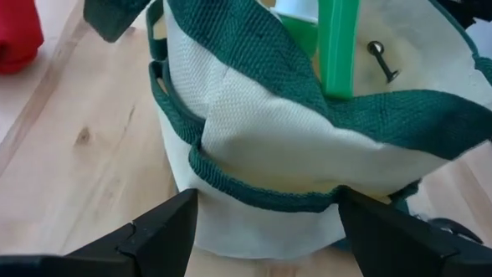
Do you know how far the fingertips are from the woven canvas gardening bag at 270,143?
It's 35mm.
